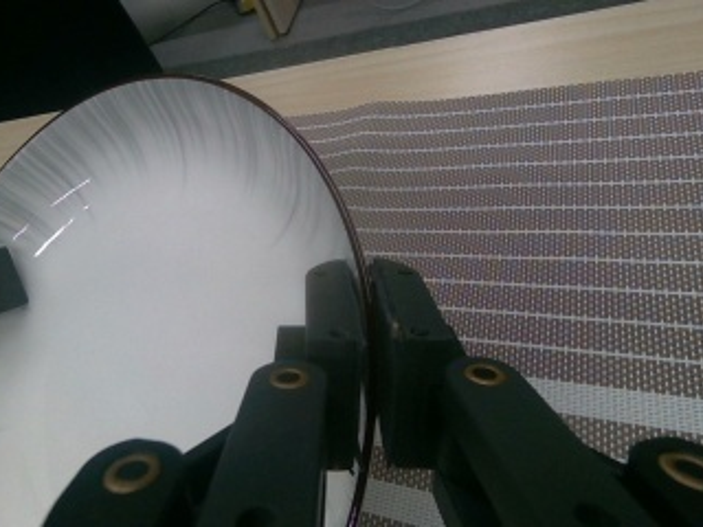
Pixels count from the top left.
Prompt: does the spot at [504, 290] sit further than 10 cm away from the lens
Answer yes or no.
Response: yes

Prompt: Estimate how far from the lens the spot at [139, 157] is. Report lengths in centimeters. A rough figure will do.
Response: 17 cm

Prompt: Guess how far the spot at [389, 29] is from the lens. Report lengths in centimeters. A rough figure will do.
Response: 160 cm

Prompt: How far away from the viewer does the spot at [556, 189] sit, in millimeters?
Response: 218 mm

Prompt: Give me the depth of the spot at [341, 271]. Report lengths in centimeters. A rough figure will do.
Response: 11 cm

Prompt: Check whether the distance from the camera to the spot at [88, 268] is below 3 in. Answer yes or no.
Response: no

